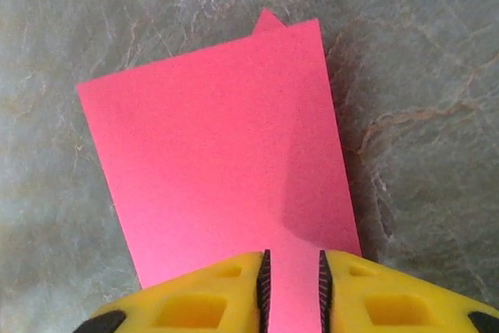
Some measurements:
Distance between end-effector fingertips and the pink paper located at <217, 140>? A rough figure will do.
4 cm

